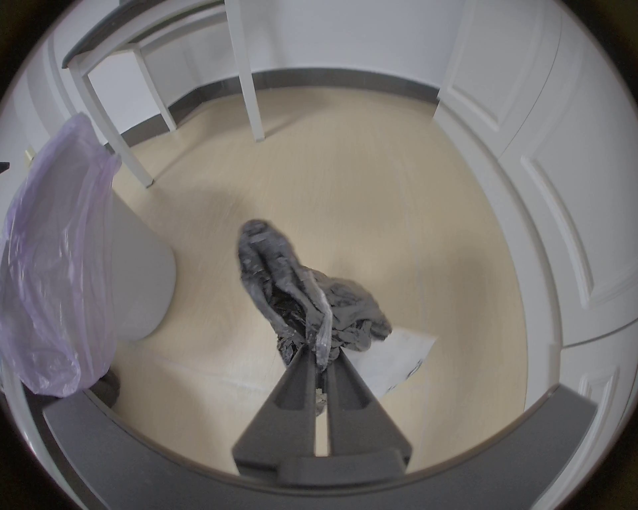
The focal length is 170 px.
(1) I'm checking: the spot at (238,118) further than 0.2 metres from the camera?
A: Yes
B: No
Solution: A
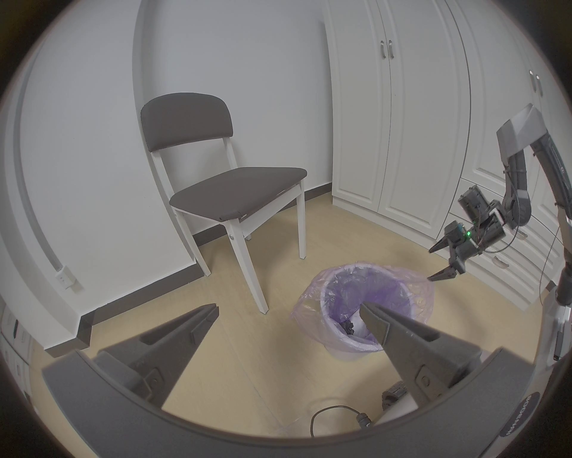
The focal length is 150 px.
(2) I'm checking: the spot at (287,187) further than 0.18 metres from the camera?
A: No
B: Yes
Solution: B
